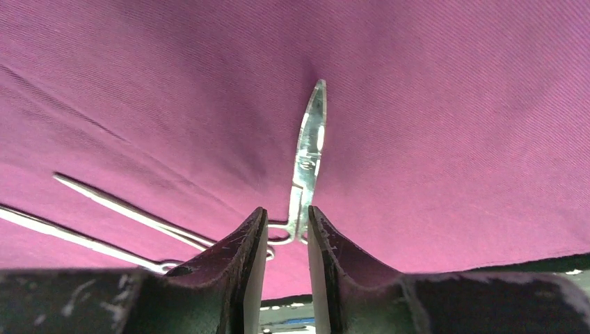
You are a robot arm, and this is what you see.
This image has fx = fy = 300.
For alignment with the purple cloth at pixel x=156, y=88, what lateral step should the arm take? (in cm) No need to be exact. 4 centimeters to the left
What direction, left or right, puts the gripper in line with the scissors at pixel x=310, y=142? Right
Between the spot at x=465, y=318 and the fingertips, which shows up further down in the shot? The spot at x=465, y=318
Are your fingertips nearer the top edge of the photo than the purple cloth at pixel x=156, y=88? No
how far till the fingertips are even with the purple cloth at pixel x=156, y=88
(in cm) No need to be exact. 1 centimeter
